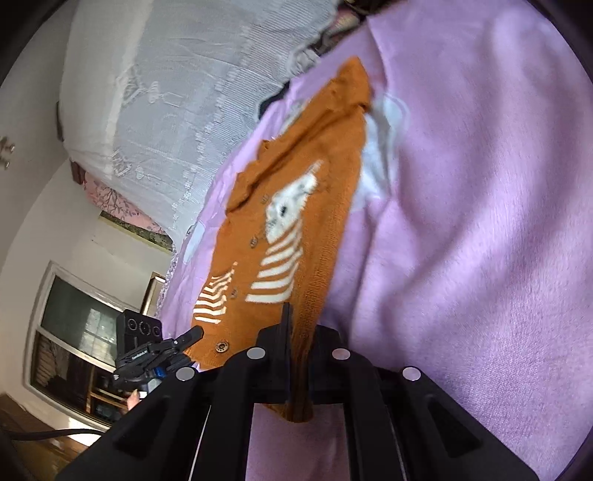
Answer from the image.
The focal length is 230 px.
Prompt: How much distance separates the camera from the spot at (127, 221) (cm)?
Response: Roughly 148.9 centimeters.

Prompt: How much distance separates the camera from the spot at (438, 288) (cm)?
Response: Roughly 8.1 centimeters.

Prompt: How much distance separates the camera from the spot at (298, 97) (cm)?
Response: Roughly 40.1 centimeters.

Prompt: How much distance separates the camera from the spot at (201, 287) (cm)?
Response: Roughly 38.2 centimeters.

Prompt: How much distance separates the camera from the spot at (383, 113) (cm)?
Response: Roughly 16.2 centimeters.

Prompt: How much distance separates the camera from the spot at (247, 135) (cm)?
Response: Roughly 73.1 centimeters.

